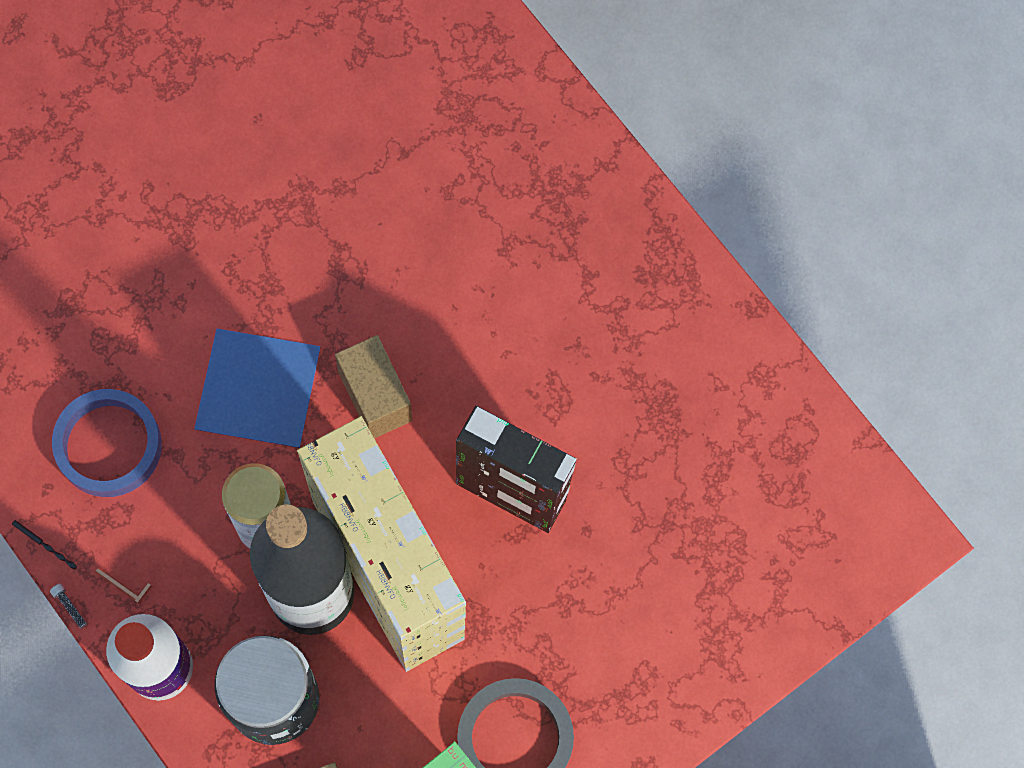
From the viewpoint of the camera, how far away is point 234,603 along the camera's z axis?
1830 mm

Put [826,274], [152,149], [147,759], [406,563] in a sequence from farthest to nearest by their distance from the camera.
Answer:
[826,274] > [147,759] > [152,149] > [406,563]

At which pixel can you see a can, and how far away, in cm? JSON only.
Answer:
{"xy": [252, 497], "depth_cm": 172.0}

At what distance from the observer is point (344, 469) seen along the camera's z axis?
1.659 m

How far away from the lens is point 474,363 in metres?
1.897

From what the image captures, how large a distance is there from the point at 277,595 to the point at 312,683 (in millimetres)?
109

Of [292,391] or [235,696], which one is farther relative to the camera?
[292,391]

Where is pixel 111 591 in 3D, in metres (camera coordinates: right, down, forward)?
(-0.358, 0.185, 1.830)

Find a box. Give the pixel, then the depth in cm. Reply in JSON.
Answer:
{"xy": [385, 543], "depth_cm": 164.4}

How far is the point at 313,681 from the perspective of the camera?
68.10 inches

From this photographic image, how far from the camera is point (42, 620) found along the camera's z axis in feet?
8.619

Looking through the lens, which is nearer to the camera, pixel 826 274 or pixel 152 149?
pixel 152 149

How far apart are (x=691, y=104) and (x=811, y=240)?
10.02 inches

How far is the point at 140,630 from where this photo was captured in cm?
166.4

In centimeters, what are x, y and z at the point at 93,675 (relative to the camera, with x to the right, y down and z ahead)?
(-53.3, 37.1, 261.0)

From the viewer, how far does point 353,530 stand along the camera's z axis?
1.646 meters

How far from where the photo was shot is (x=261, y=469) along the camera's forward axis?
1.727 m

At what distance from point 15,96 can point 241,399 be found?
374mm

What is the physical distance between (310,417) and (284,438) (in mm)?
31
